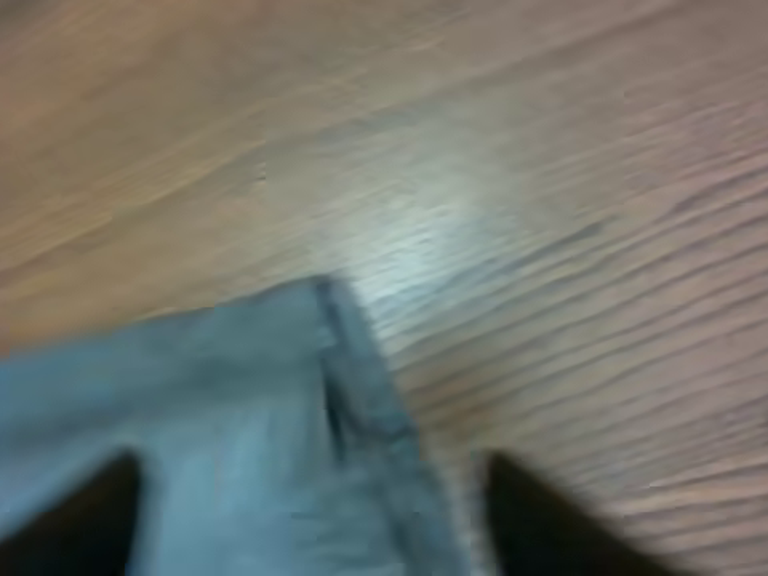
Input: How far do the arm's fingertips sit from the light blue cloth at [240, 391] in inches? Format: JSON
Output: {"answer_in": 7.5}
